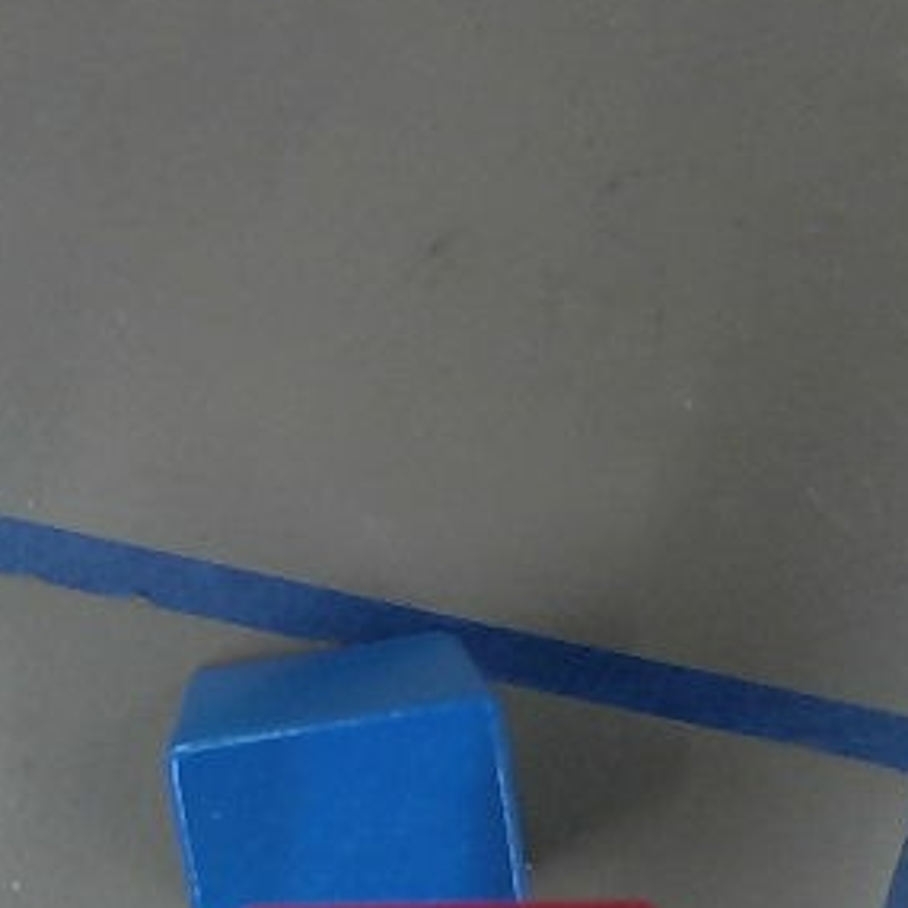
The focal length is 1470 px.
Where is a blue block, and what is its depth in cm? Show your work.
Location: (339, 778)
Endpoints: (176, 818), (509, 763)
Apparent size = √((509 − 176)² + (818 − 763)²) = 338 px
True size ≈ 4.9 cm
Distance = focal length × true size / apparent size = 1470 × 4.9 / 338 = 21.3 cm
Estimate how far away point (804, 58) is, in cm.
24.7
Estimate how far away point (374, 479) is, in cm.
25.5
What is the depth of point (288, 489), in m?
0.255
